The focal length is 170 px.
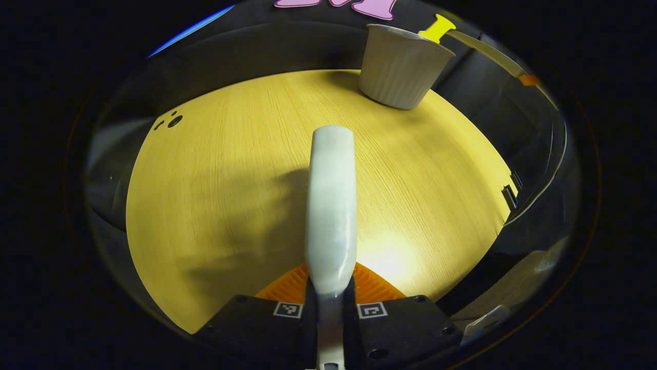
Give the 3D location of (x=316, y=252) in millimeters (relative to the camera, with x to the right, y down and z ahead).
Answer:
(-8, 48, 101)

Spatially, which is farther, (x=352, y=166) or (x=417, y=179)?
(x=417, y=179)

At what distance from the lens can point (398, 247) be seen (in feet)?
0.646

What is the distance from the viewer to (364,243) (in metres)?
0.196

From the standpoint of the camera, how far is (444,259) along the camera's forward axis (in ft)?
0.634

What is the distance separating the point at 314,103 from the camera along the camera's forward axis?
12.11 inches

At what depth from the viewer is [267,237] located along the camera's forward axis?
0.606 feet

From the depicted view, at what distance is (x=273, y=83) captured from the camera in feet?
1.121

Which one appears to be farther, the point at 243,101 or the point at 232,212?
the point at 243,101

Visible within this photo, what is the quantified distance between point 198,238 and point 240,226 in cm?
7.5

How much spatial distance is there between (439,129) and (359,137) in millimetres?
251

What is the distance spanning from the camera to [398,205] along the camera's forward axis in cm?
22.5

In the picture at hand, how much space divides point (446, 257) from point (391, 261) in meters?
0.109

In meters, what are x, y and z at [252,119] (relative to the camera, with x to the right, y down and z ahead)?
(-0.149, -0.152, 0.269)

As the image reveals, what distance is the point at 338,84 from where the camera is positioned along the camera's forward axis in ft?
1.192

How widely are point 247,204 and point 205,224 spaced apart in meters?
0.075

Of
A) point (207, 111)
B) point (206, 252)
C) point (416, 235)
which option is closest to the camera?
point (206, 252)

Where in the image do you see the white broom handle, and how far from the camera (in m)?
[330, 205], 0.111 m
